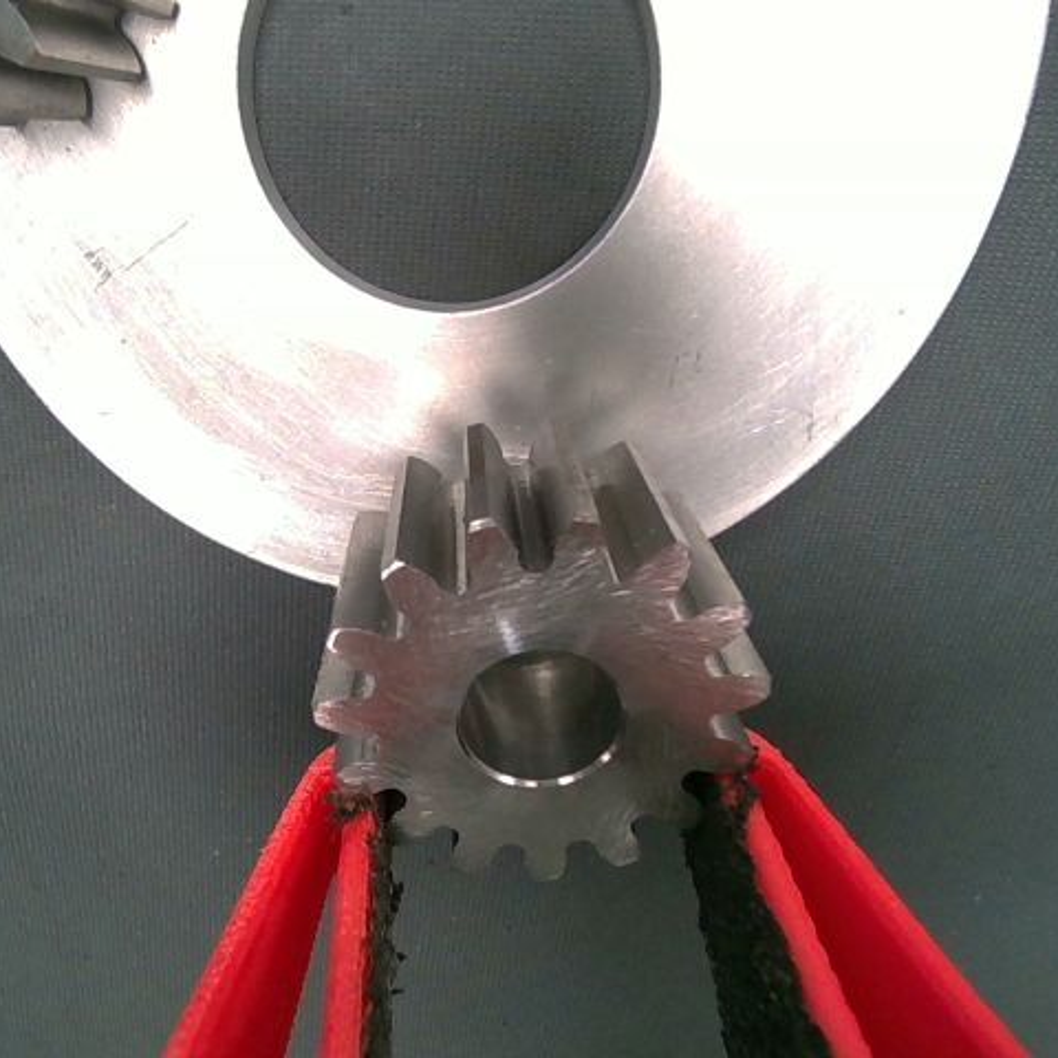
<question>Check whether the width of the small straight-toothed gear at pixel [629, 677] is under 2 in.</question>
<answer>yes</answer>
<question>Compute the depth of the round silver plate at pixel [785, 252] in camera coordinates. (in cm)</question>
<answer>10.5 cm</answer>
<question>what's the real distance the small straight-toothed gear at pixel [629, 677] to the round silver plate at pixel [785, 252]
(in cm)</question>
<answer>6.2 cm</answer>
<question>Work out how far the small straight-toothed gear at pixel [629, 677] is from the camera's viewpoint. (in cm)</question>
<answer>7.4 cm</answer>
